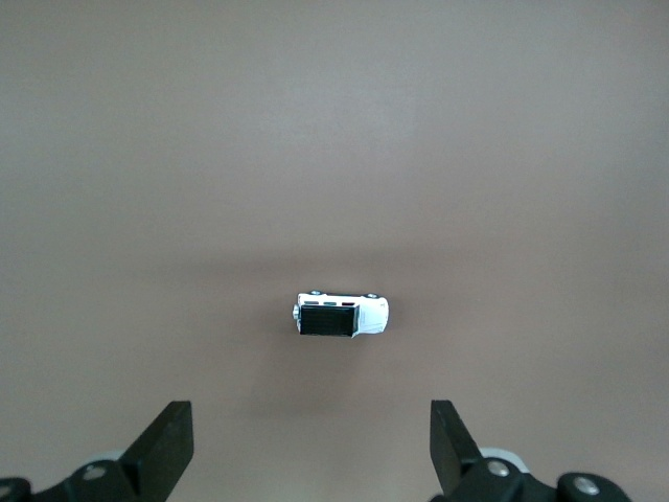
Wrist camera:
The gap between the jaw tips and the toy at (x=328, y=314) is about 37 cm.
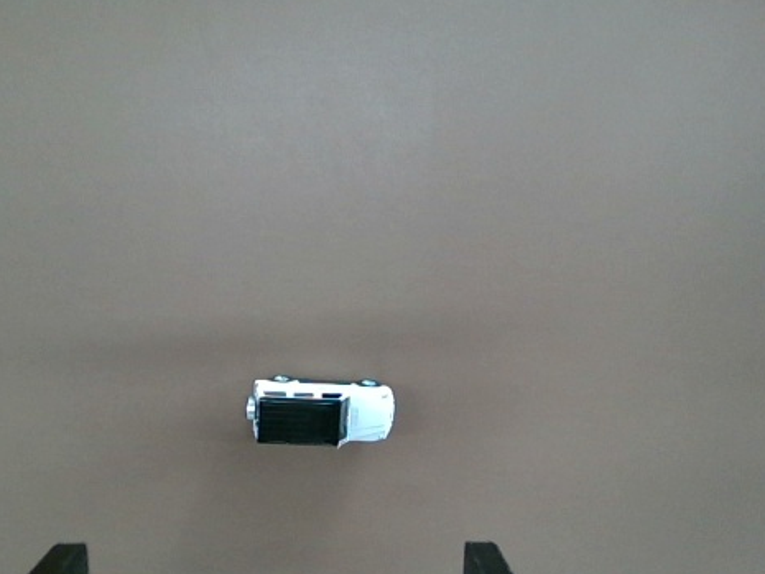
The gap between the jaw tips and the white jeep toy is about 38 cm.
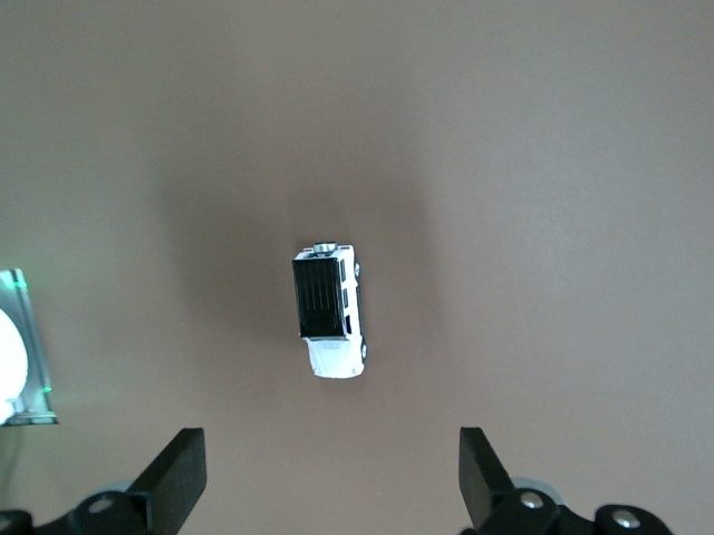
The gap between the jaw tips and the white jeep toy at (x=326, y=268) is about 21 cm.
